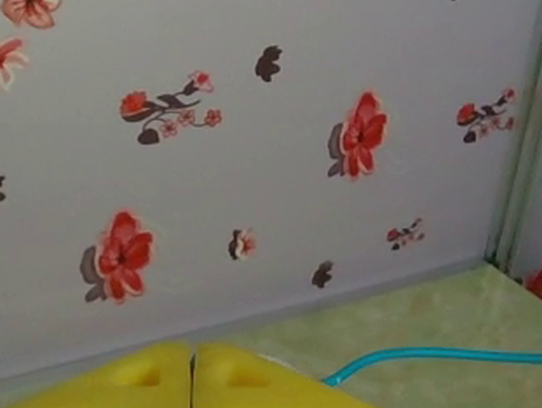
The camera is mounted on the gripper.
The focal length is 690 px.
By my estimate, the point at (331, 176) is 888 millimetres from the camera.
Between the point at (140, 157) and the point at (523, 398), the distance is 497 millimetres.
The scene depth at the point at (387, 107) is 884 millimetres.
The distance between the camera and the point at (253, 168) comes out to 820 millimetres.
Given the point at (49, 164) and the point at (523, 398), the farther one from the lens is the point at (523, 398).
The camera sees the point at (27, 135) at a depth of 659 millimetres.
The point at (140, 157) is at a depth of 736 millimetres.
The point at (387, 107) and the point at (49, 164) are 431 millimetres apart.
